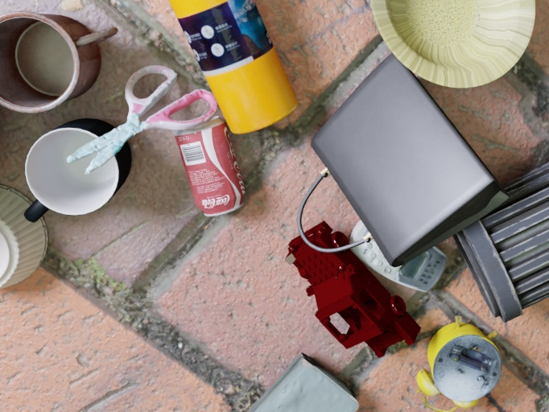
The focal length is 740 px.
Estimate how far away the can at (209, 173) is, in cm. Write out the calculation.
Edge pixels: (199, 128), (225, 214)
Real span parallel to the image plane ≈ 9.4 cm
Apparent span = sqrt((225 - 199)^2 + (214 - 128)^2) = 90 px
Depth = focal length * real span / apparent span = 740 * 9.4 / 90 = 77.3 cm
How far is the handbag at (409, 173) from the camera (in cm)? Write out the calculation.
Edge pixels: (362, 81), (460, 230)
Real span parallel to the image plane ≈ 18.4 cm
Apparent span = sqrt((460 - 362)^2 + (230 - 81)^2) = 178 px
Depth = focal length * real span / apparent span = 740 * 18.4 / 178 = 76.5 cm
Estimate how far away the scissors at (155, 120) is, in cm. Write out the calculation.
Edge pixels: (65, 160), (215, 98)
Real span parallel to the image plane ≈ 15.6 cm
Apparent span = sqrt((215 - 65)^2 + (160 - 98)^2) = 162 px
Depth = focal length * real span / apparent span = 740 * 15.6 / 162 = 71.3 cm
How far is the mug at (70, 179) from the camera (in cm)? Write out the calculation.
Edge pixels: (24, 168), (131, 168)
Real span parallel to the image plane ≈ 10.6 cm
Apparent span = 131 - 24 = 107 px
Depth = focal length * real span / apparent span = 740 * 10.6 / 107 = 73.3 cm
